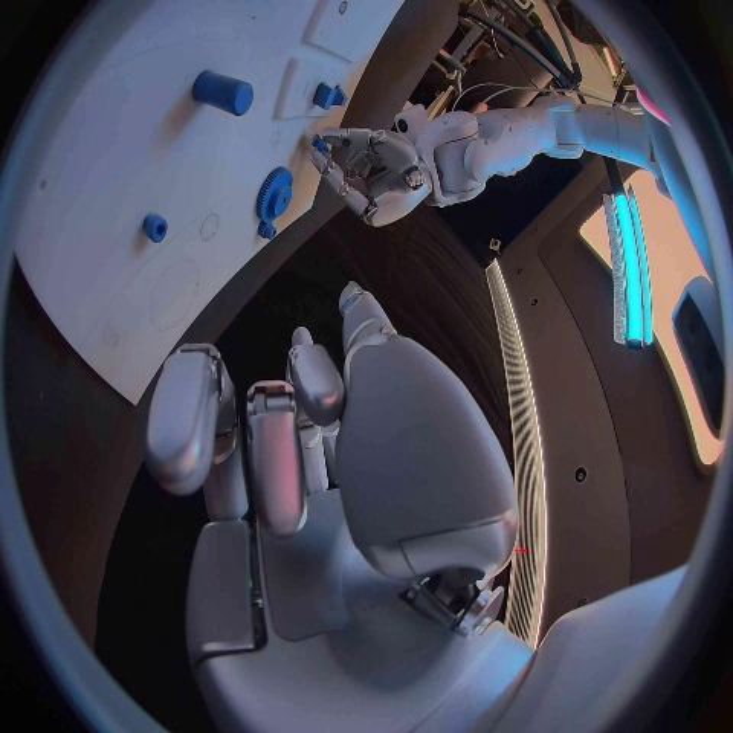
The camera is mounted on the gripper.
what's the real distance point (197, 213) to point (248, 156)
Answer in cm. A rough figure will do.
roughly 7 centimetres
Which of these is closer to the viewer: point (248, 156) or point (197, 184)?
point (197, 184)
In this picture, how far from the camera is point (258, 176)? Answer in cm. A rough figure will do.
roughly 18 centimetres
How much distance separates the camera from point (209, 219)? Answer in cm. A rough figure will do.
roughly 15 centimetres
